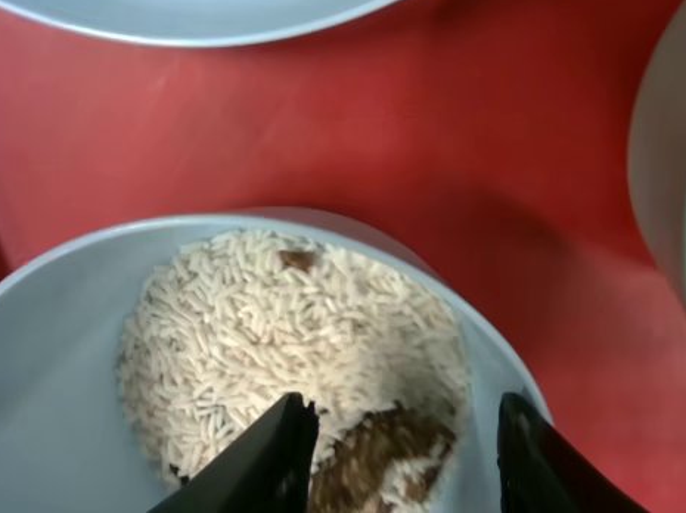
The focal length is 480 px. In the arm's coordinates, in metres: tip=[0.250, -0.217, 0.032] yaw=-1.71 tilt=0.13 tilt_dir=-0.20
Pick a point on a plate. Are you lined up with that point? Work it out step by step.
Plate: pixel (171, 14)
Spot straight below the gripper: (403, 344)
Gap right in the picture ≈ -0.049 m
Gap up in the picture ≈ 0.077 m
Picture right, in the arm's axes = (cos(yaw), sin(yaw)) = (cos(-1.71), sin(-1.71)) = (-0.139, -0.990)
Picture up, in the arm's axes = (-sin(yaw), cos(yaw)) = (0.990, -0.139)
Move = gap right × picture right + gap up × picture up = -0.049 × (-0.139, -0.990) + 0.077 × (0.990, -0.139) = (0.083, 0.038) m
Target = tip + move = (0.250, -0.217) + (0.083, 0.038) = (0.333, -0.179) m
Length of the move = √(0.083² + 0.038²) = 0.091 m
Lined up (within 0.02 m)? 0.091 ≥ 0.02, so no
